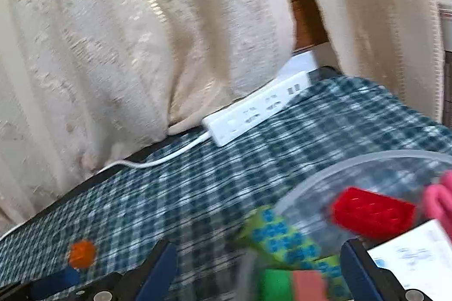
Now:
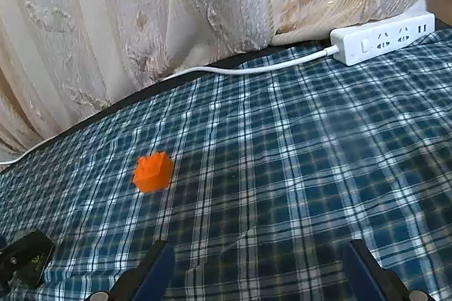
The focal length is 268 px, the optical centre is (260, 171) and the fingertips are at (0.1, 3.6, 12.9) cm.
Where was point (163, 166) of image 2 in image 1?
[87, 250]
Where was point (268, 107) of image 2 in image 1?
[156, 196]
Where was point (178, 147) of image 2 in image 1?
[100, 234]
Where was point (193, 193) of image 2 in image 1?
[104, 268]
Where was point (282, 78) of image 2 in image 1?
[171, 168]
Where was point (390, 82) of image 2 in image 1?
[247, 157]
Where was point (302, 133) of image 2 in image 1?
[171, 217]
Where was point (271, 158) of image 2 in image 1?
[149, 240]
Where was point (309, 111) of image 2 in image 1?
[180, 197]
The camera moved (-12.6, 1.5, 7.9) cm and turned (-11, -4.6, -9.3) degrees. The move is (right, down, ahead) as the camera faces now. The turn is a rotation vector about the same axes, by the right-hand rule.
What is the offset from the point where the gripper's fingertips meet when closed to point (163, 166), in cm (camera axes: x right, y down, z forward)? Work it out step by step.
Same point in image 1: (87, 250)
Lens distortion: too large to triangulate
Depth by eye ≈ 24.3 cm
Right of the camera ≈ -9.3 cm
Down from the camera ≈ -0.5 cm
From the fingertips = (right, down, depth) − fingertips = (-9.3, -0.5, 24.3) − (0.1, 3.6, 12.9) = (-9.4, -4.1, 11.4) cm
Between the fingers? no
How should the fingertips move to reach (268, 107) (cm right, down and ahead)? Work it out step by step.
Same point in image 1: (156, 196)
Lens distortion: too large to triangulate
Depth by eye ≈ 28.8 cm
Right of the camera ≈ 0.9 cm
Down from the camera ≈ -7.1 cm
From the fingertips = (right, down, depth) − fingertips = (0.9, -7.1, 28.8) − (0.1, 3.6, 12.9) = (0.8, -10.7, 15.9) cm
Between the fingers? no
